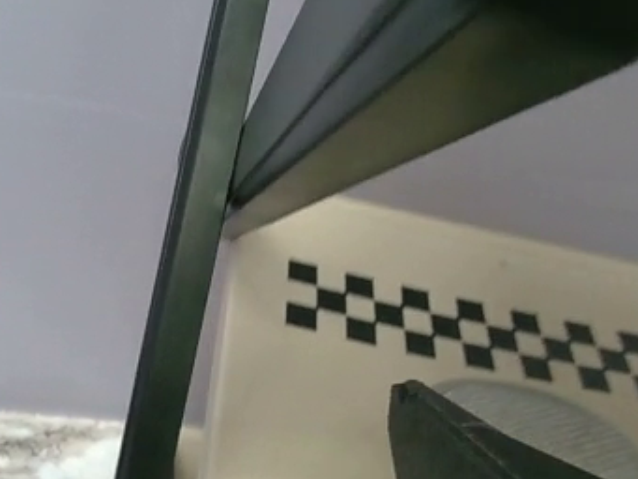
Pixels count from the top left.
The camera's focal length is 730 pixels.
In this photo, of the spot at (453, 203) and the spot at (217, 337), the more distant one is the spot at (453, 203).
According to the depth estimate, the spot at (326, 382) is 25.7 centimeters from the camera.
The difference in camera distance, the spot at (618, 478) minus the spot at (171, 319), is 10.0 centimeters.
